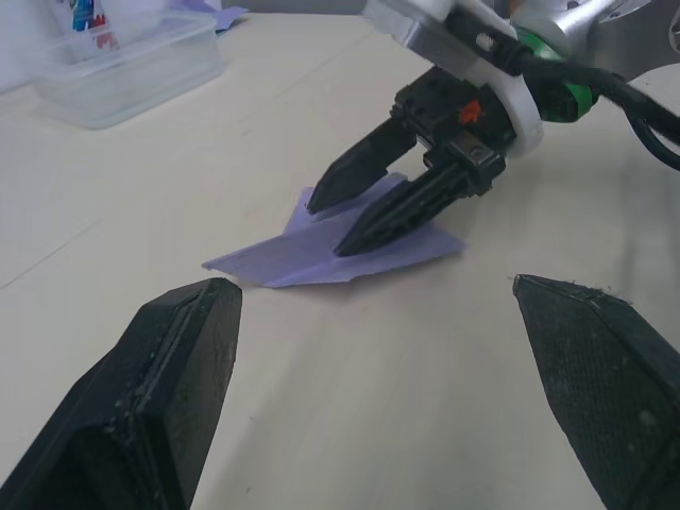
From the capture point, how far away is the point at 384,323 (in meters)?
0.220

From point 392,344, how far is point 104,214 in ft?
0.846

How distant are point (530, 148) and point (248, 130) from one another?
0.967 feet

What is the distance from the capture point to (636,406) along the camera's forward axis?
61 mm

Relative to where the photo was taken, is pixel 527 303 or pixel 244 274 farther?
pixel 244 274

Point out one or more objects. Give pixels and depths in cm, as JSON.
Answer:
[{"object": "airplane", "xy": [319, 257], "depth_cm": 24.6}]

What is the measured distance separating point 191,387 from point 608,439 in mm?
68

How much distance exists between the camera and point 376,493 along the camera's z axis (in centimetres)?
15.8

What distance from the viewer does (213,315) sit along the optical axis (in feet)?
0.252

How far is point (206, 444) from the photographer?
0.073 m

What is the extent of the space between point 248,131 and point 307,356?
0.920ft

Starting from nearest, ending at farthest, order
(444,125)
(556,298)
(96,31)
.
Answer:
(556,298), (444,125), (96,31)

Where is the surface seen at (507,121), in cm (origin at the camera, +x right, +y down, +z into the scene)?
(7.9, -6.3, 19.6)

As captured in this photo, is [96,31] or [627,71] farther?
[96,31]

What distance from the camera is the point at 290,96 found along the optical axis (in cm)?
47.8

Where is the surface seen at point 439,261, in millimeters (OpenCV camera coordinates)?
(58, 5, 247)

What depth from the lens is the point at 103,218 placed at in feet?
1.073

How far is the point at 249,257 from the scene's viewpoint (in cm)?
24.7
